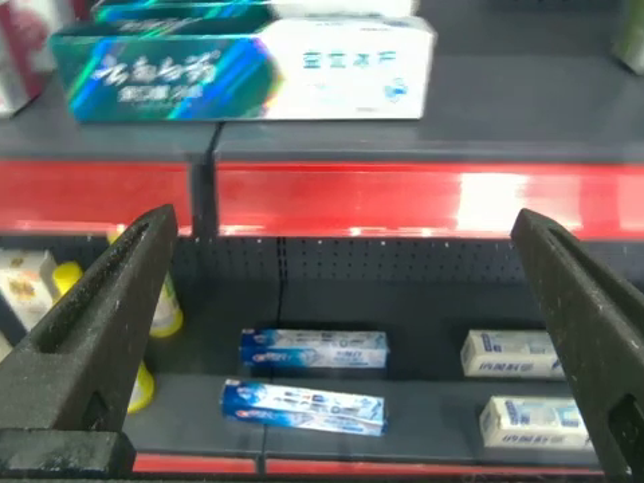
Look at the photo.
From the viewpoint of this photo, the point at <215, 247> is 70.5 centimeters away.
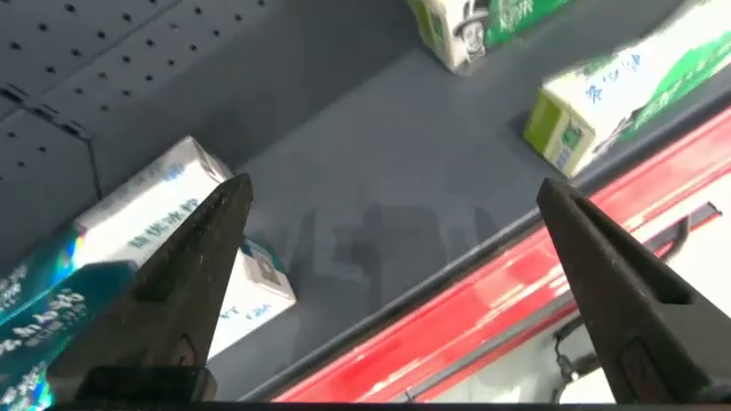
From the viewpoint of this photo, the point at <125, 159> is 30.1 centimeters away.
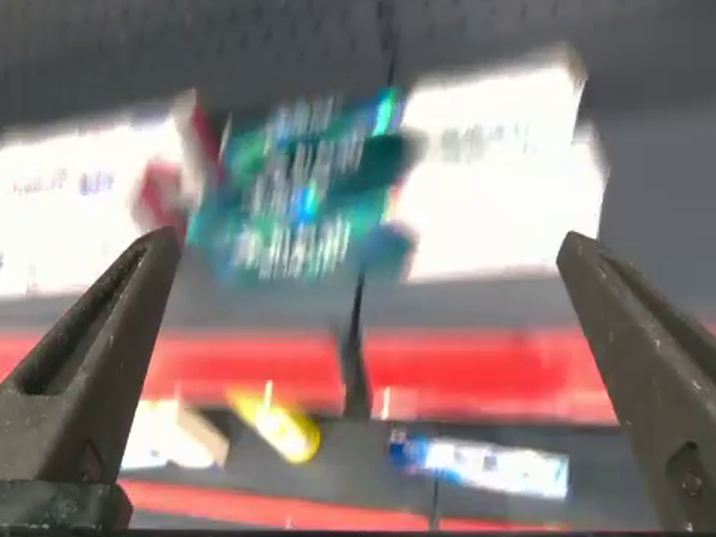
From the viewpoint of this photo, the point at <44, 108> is 51.9 centimeters away.
